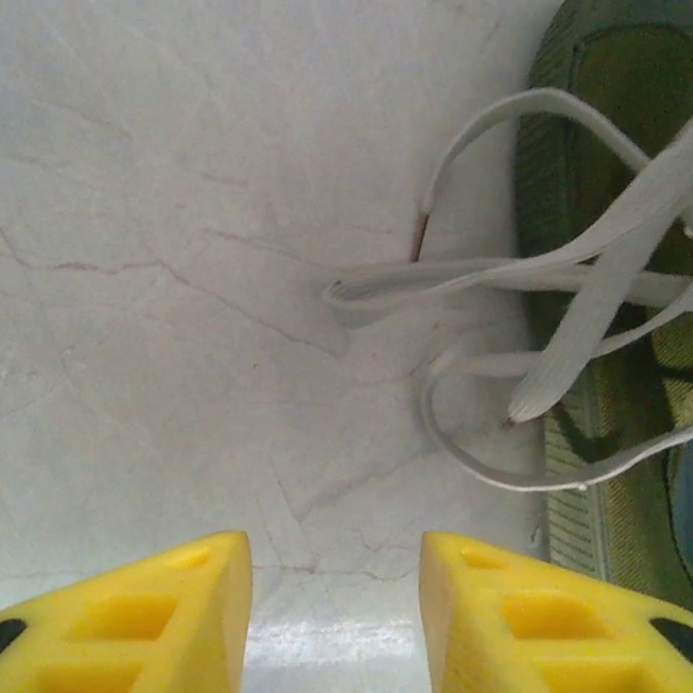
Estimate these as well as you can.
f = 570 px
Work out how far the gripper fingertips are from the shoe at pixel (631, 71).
18.2 cm

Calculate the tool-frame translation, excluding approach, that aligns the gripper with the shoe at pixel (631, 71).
right: 9.7 cm and up: 7.3 cm

